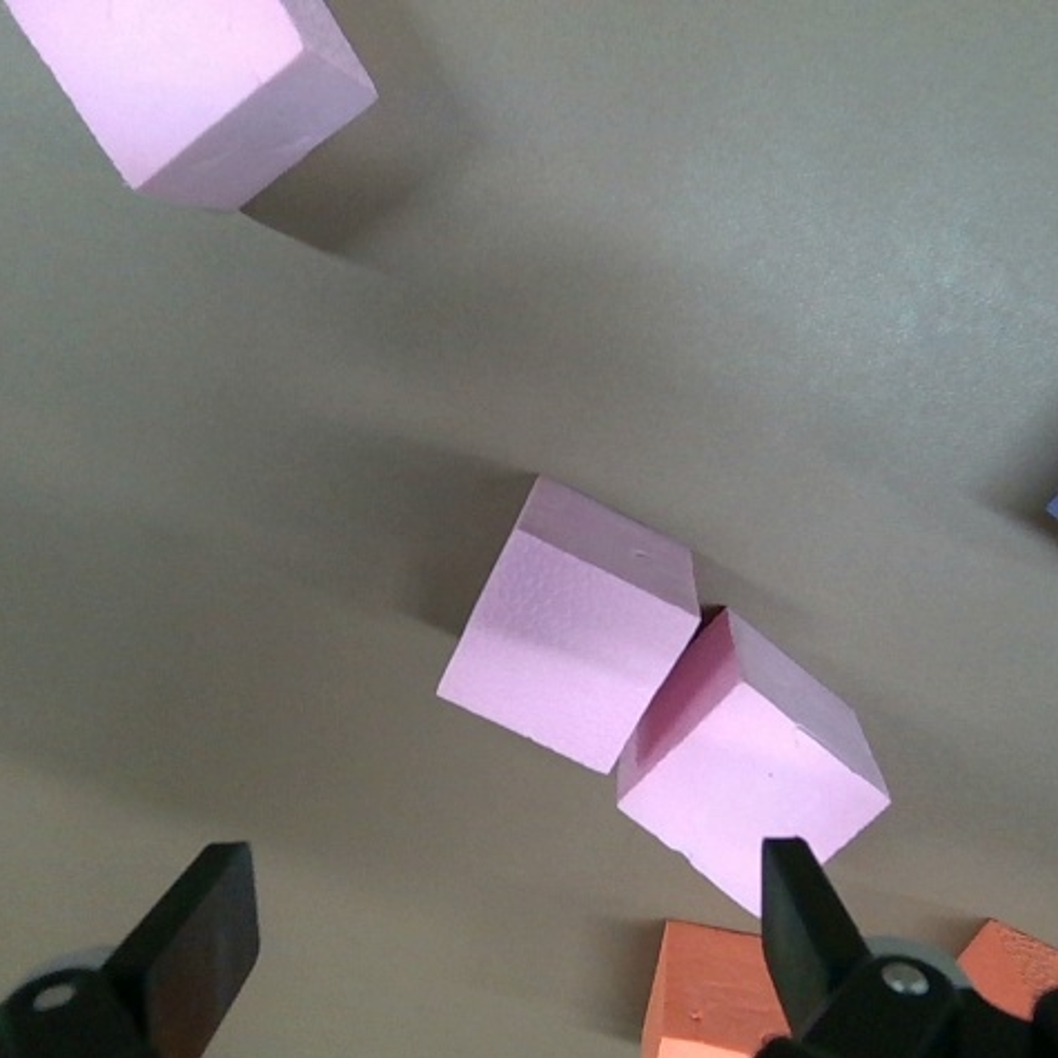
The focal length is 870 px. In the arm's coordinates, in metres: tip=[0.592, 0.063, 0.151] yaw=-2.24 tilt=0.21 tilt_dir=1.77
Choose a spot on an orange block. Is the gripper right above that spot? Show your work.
Orange block: pixel (1014, 967)
Going straight down, the gripper lands at: (569, 655)
Offset right in the image: about 0.156 m
Offset up in the image: about -0.133 m
Image right, in the arm's axes = (cos(yaw), sin(yaw)) = (cos(-2.24), sin(-2.24)) = (-0.620, -0.784)
Image up, in the arm's axes = (-sin(yaw), cos(yaw)) = (0.784, -0.620)
Move = offset right * image right + offset up * image up = 0.156 * (-0.620, -0.784) + (-0.133) * (0.784, -0.620) = (-0.201, -0.040) m
Goal = tip + move = (0.592, 0.063) + (-0.201, -0.040) = (0.391, 0.023) m
Distance to move = sqrt((-0.201)^2 + (-0.040)^2) = 0.205 m
Lined up (within 0.02 m)? 0.205 >= 0.02, so no
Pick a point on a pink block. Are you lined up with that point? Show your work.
Pink block: pixel (584, 622)
Going straight down, the gripper lands at: (569, 655)
Offset right in the image: about 0.004 m
Offset up in the image: about 0.011 m
Image right, in the arm's axes = (cos(yaw), sin(yaw)) = (cos(-2.24), sin(-2.24)) = (-0.620, -0.784)
Image up, in the arm's axes = (-sin(yaw), cos(yaw)) = (0.784, -0.620)
Move = offset right * image right + offset up * image up = 0.004 * (-0.620, -0.784) + 0.011 * (0.784, -0.620) = (0.006, -0.010) m
Goal = tip + move = (0.592, 0.063) + (0.006, -0.010) = (0.598, 0.053) m
Distance to move = sqrt(0.006^2 + (-0.010)^2) = 0.012 m
Lined up (within 0.02 m)? 0.012 < 0.02, so yes
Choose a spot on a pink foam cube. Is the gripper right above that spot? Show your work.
Pink foam cube: pixel (742, 756)
Going straight down, the gripper lands at: (569, 655)
Offset right in the image: about 0.052 m
Offset up in the image: about -0.032 m
Image right, in the arm's axes = (cos(yaw), sin(yaw)) = (cos(-2.24), sin(-2.24)) = (-0.620, -0.784)
Image up, in the arm's axes = (-sin(yaw), cos(yaw)) = (0.784, -0.620)
Move = offset right * image right + offset up * image up = 0.052 * (-0.620, -0.784) + (-0.032) * (0.784, -0.620) = (-0.057, -0.021) m
Goal = tip + move = (0.592, 0.063) + (-0.057, -0.021) = (0.535, 0.042) m
Distance to move = sqrt((-0.057)^2 + (-0.021)^2) = 0.061 m
Lined up (within 0.02 m)? 0.061 >= 0.02, so no
